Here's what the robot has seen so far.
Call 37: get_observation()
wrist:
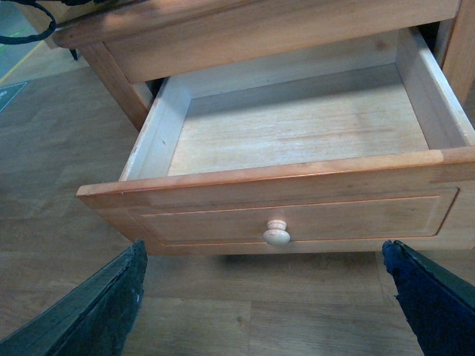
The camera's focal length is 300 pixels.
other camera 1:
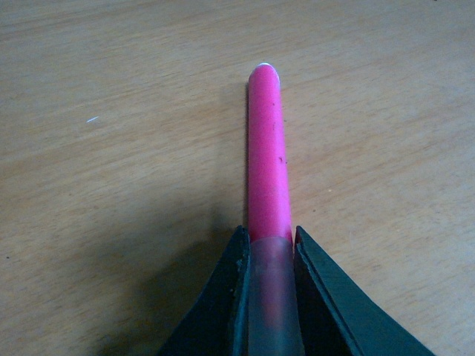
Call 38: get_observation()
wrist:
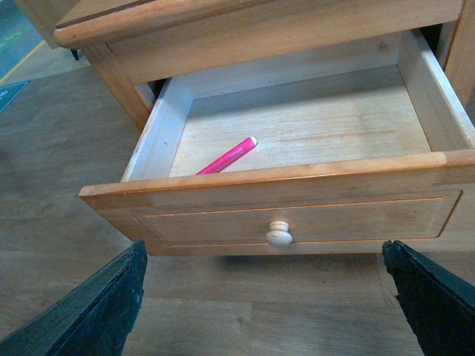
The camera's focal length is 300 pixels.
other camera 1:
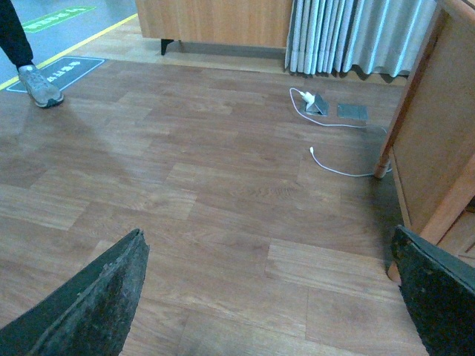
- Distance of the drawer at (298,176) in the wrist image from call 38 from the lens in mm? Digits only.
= 221
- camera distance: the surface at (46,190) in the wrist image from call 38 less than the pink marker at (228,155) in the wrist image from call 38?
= No
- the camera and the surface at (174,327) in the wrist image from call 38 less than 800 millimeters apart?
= Yes
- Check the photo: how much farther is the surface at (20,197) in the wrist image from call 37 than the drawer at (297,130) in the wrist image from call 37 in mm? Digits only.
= 642
